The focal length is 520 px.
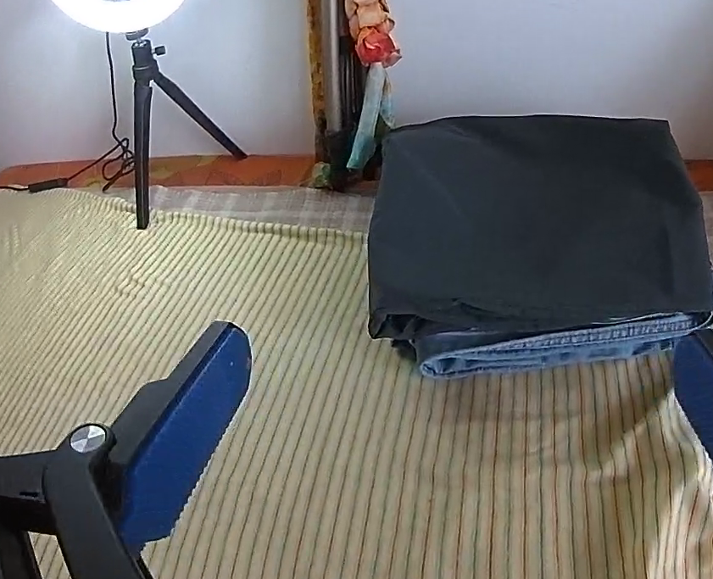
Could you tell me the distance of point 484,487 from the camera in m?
0.296

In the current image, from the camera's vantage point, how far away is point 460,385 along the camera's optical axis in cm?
35.6

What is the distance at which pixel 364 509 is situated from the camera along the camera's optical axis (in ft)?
0.979

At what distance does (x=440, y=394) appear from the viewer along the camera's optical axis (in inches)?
13.91

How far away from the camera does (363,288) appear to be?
440 millimetres

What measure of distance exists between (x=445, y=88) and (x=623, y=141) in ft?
0.810

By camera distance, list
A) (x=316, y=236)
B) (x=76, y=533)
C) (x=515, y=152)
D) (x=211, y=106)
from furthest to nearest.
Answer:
(x=211, y=106) → (x=316, y=236) → (x=515, y=152) → (x=76, y=533)

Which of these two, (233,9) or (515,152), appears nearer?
(515,152)

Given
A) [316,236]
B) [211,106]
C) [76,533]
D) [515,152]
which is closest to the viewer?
[76,533]

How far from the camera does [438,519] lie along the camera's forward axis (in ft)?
0.940

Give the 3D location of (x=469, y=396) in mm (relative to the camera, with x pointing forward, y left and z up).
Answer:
(348, -75, -75)

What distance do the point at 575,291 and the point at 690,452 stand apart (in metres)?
0.139

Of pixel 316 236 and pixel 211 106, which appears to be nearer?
pixel 316 236

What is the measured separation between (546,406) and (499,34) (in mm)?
405

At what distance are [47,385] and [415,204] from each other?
13.64 inches

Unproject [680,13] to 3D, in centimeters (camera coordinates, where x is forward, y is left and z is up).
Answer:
(44.5, -36.7, 30.8)

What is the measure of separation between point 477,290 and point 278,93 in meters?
0.389

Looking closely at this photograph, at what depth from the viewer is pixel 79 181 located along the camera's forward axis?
0.641 meters

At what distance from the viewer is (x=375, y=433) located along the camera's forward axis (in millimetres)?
338

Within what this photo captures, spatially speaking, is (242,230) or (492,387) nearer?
(492,387)

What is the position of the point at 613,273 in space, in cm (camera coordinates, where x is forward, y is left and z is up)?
(32.4, -17.4, 0.6)

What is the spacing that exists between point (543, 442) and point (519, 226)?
15.5 centimetres

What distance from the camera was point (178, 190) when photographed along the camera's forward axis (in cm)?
58.7
